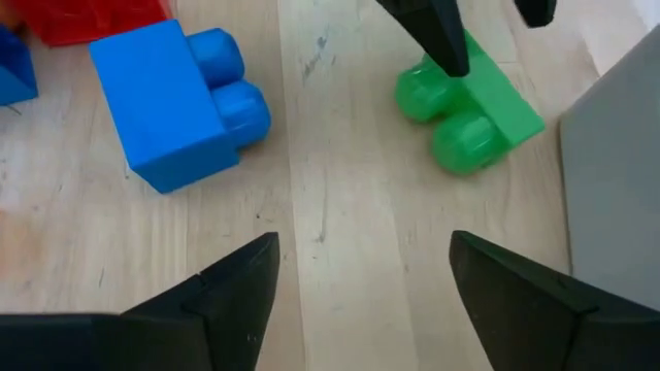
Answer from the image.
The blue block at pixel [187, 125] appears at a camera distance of 132 millimeters.
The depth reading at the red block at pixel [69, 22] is 164 millimeters.
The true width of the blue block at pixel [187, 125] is 53 millimeters.
